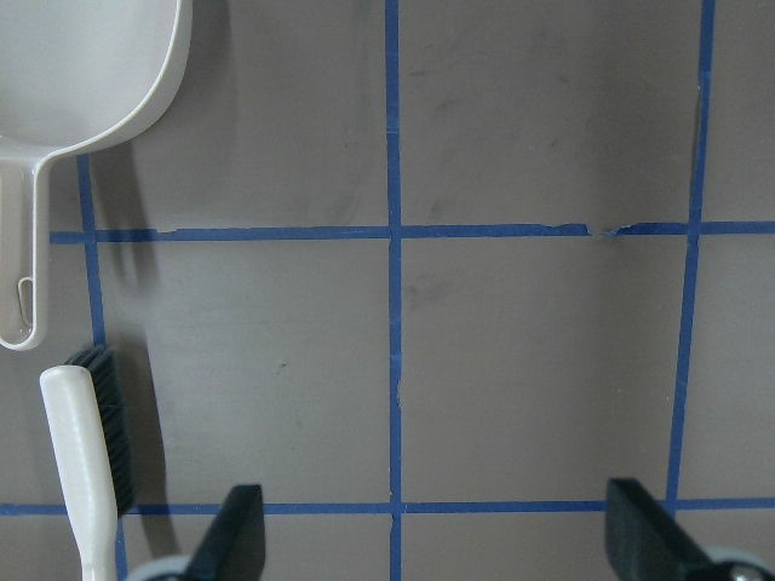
After a horizontal flip (left swapped with right), which half of the image would the dustpan be in, left or right? right
Does a rightward nudge carry the dustpan away from the centre or toward the centre of the image? toward the centre
